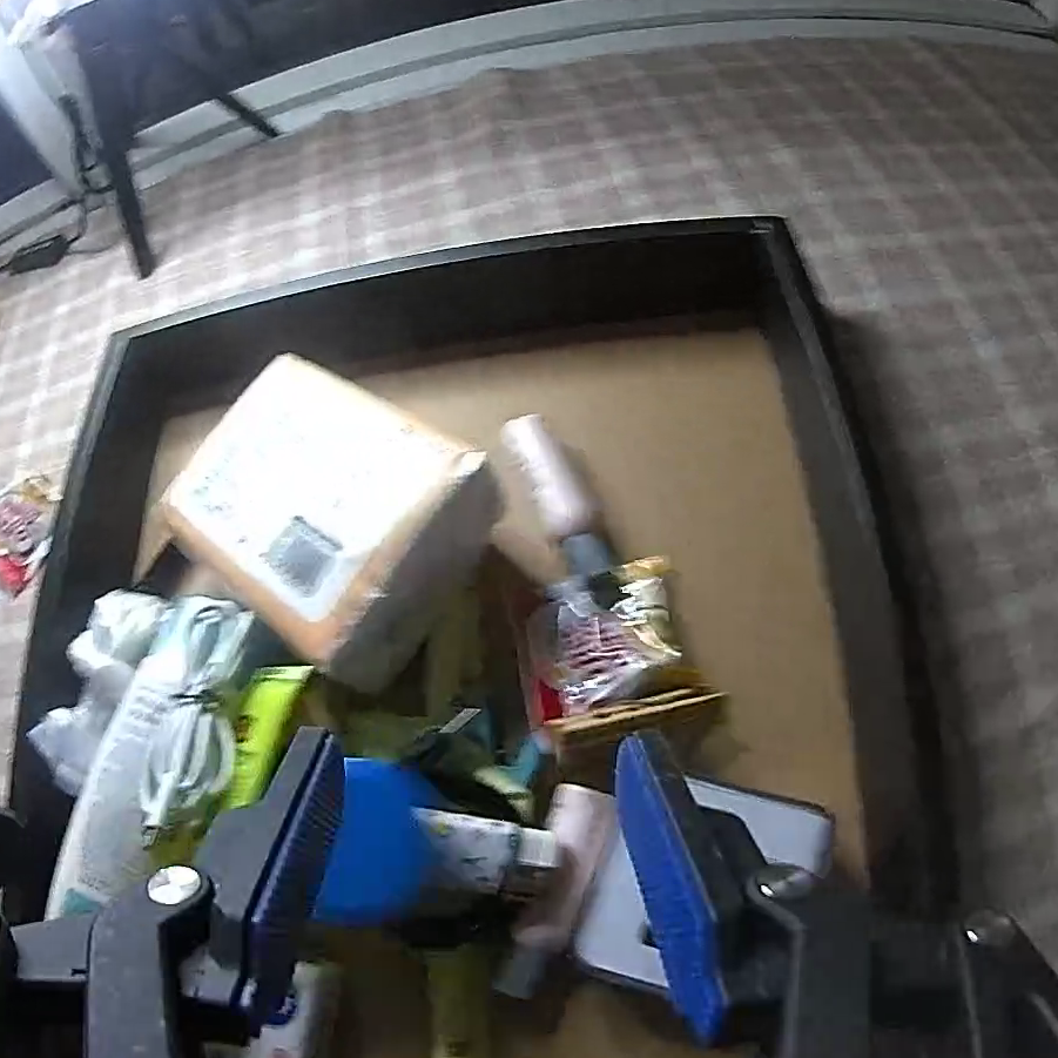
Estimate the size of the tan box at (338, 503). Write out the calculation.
Physical size: about 8.0 cm
Edge pixels: (259, 614), (404, 412)
Size in pixels = sqrt((404 - 259)^2 + (614 - 412)^2) = 249 px
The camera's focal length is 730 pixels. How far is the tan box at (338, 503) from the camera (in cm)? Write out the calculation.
Distance from the camera = focal length * physical size / size in pixels = 730 * 8.0 / 249 = 23.5 cm
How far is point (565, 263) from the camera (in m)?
0.28
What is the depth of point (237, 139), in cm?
44.3
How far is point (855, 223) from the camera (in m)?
0.30
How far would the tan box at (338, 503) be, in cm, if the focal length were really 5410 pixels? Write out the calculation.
Distance from the camera = focal length * physical size / size in pixels = 5410 * 8.0 / 249 = 173.8 cm
